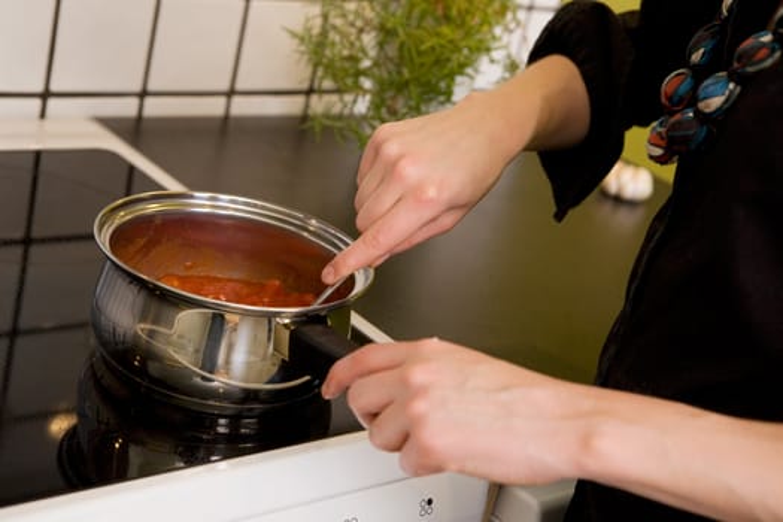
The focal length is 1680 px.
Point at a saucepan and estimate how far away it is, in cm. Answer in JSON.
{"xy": [219, 296], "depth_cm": 118.1}
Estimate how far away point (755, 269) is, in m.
1.011
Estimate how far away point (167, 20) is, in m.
1.568
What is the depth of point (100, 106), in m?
1.561
